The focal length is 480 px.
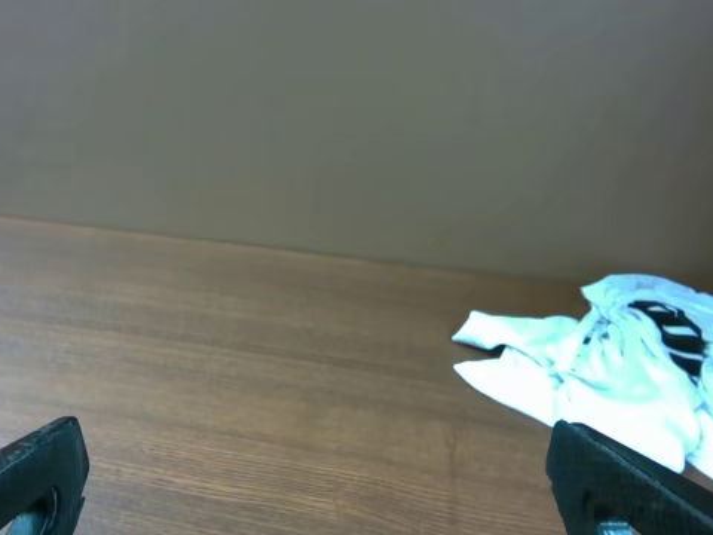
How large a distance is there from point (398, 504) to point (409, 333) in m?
0.203

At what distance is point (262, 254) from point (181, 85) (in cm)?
22.2

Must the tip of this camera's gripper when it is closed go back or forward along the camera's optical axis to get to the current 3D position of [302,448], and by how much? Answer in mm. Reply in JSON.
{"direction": "forward", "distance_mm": 241}

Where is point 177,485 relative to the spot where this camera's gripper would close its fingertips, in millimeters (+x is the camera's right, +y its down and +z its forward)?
(-107, 102, 201)

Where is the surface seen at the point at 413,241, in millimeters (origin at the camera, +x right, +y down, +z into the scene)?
(72, -33, 623)

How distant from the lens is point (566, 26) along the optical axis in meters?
0.499

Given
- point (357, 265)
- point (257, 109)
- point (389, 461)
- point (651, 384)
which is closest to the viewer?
point (389, 461)

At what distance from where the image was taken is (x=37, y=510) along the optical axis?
0.078 m

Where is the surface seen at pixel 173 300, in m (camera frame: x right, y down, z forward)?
(-0.191, 0.035, 0.490)

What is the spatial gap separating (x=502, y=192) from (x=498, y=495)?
368mm

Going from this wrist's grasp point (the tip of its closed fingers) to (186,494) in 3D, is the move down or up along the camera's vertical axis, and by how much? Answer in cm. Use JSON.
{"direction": "down", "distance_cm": 10.6}

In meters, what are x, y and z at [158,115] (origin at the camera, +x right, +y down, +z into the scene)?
(-0.238, -0.183, 0.563)

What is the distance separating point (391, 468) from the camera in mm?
329

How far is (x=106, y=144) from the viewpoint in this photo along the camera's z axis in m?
0.585

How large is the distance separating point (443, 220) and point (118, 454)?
43.9 centimetres

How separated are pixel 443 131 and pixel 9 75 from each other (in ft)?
1.709

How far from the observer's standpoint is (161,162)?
591 mm

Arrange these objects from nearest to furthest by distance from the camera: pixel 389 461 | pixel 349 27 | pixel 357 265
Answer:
pixel 389 461, pixel 349 27, pixel 357 265

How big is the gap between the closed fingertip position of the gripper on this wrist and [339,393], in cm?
30.6

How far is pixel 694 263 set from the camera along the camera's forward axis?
0.617 m

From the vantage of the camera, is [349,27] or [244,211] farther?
[244,211]

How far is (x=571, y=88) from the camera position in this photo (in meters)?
0.528

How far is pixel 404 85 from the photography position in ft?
1.750

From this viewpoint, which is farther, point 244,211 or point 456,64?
point 244,211

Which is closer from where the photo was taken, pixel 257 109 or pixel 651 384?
pixel 651 384

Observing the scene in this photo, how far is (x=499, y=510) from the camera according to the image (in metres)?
0.309

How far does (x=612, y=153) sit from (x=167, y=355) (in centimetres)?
52.0
